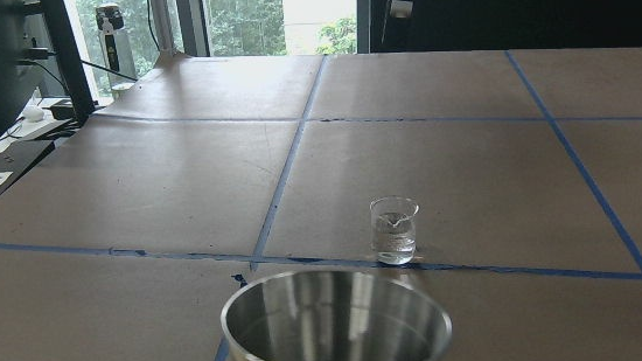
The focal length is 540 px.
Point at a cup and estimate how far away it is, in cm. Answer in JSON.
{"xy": [390, 254], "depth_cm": 58.7}
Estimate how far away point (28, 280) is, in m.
0.598
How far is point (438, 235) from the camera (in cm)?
62.0
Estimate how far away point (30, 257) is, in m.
0.636
